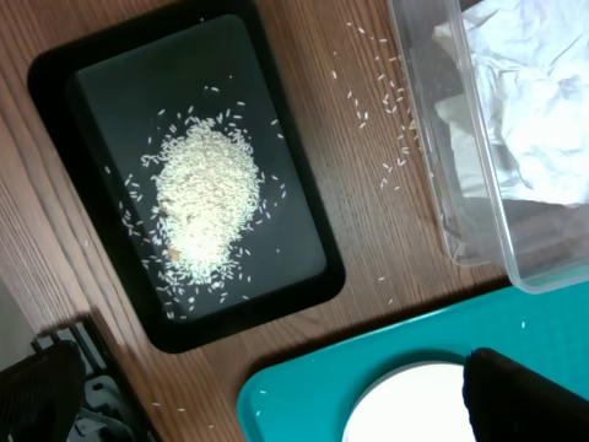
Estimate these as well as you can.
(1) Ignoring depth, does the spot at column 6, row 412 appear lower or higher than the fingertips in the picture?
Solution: lower
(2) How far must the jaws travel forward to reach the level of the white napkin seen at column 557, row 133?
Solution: 25.7 centimetres
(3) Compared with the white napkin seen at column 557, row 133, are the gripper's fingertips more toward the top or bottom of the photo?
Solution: bottom
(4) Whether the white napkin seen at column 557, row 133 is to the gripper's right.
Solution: yep
